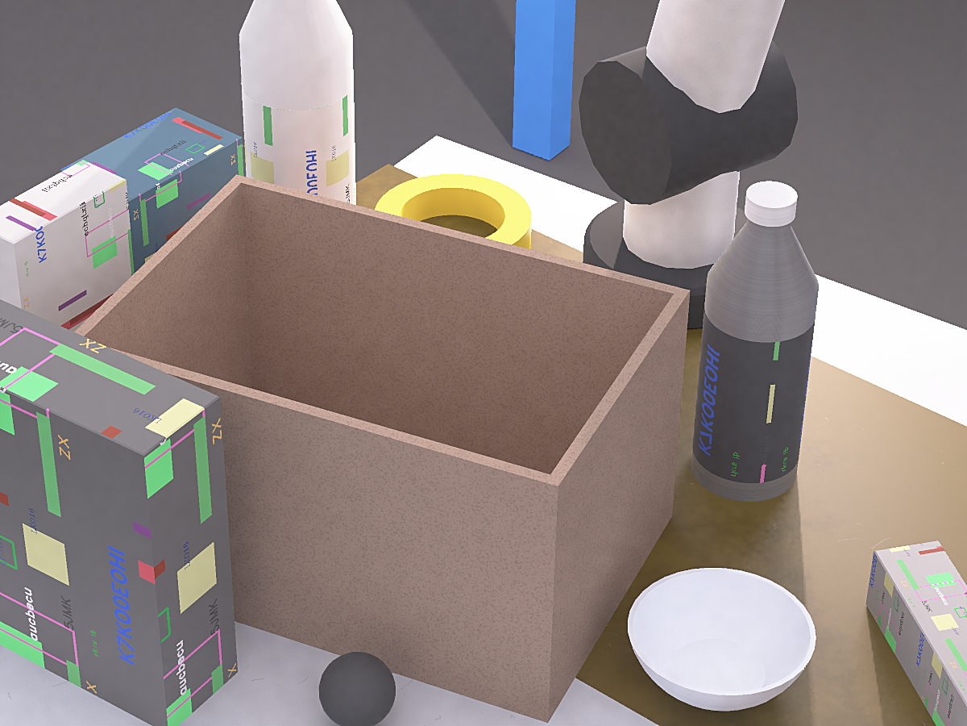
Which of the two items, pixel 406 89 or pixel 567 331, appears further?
pixel 406 89

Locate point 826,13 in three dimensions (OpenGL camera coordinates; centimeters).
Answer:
(52.5, 53.5, -359.0)

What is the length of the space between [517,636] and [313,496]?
0.447 feet

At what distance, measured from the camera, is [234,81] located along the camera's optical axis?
3389 mm

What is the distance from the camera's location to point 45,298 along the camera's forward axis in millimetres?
1405

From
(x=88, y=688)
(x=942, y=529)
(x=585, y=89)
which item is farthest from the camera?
(x=585, y=89)

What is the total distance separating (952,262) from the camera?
3032mm

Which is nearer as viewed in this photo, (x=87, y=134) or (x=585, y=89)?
(x=585, y=89)

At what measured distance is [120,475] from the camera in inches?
47.47

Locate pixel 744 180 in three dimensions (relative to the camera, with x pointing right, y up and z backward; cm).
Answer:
(35.5, 24.8, -319.0)

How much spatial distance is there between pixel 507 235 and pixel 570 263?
297 millimetres

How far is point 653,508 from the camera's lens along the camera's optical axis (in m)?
1.412

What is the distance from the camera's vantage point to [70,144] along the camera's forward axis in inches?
127.52

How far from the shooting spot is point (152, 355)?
1399 mm

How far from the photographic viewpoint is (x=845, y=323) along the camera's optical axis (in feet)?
5.365

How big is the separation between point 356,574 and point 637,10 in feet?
7.842

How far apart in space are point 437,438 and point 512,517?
0.872ft
